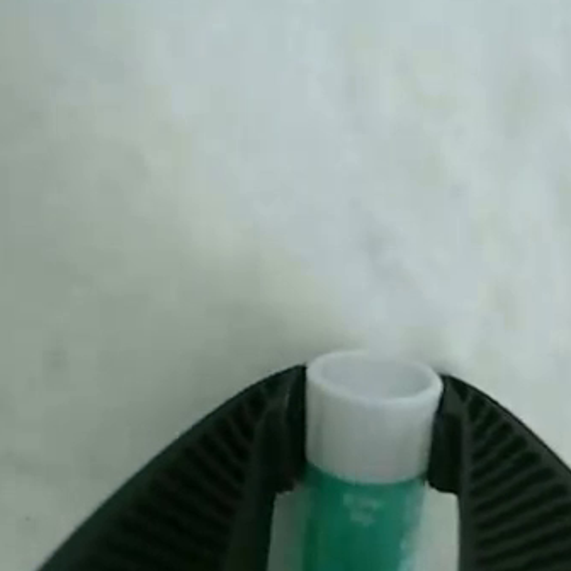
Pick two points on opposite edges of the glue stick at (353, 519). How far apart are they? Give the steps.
True span ≈ 1.7 cm
Opposite edges: (308, 516), (417, 524)
Span in the image = √((417 − 308)² + (524 − 516)²) = 109 px
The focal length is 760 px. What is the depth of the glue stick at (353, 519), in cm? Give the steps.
Distance = focal length × true span ÷ span in the image = 760 × 1.7 ÷ 109 = 11.9 cm
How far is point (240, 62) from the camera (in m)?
0.136
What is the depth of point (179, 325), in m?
0.147
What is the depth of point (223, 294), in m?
0.145
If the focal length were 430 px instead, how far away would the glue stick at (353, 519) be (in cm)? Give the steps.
Distance = focal length × true span ÷ span in the image = 430 × 1.7 ÷ 109 = 6.7 cm
